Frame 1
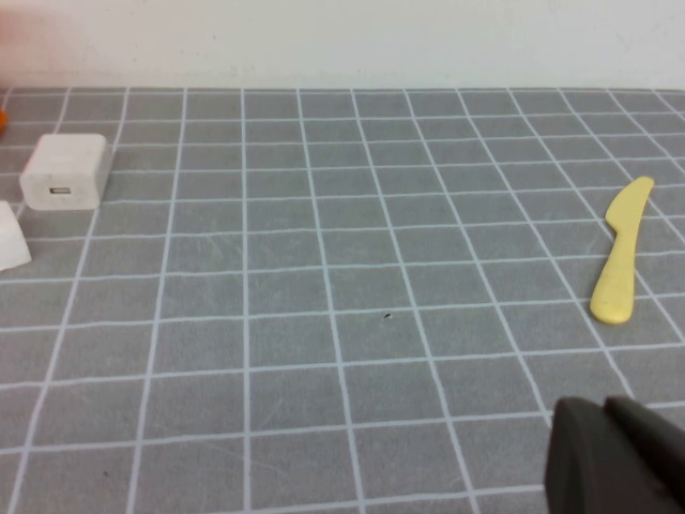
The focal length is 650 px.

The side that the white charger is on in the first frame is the left.
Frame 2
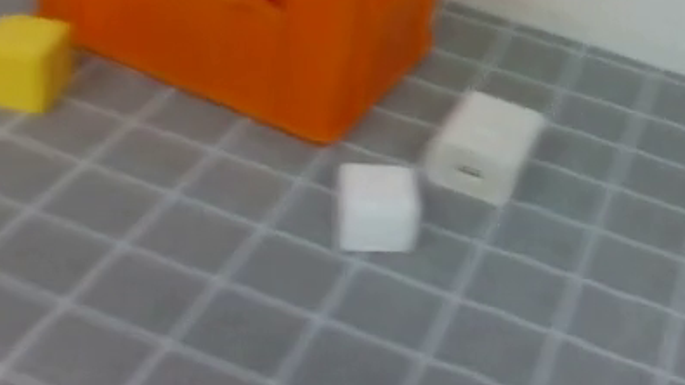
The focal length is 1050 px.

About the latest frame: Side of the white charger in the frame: right.
